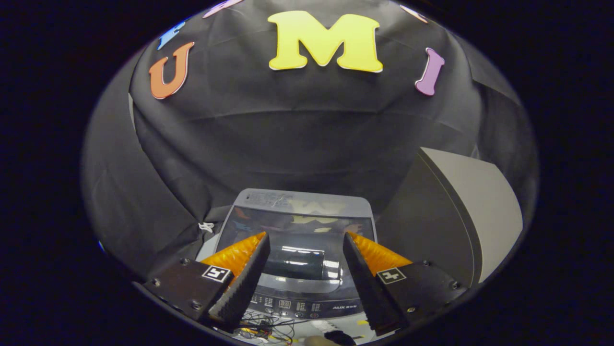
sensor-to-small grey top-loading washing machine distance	0.322 m.
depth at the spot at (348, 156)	0.628 m.
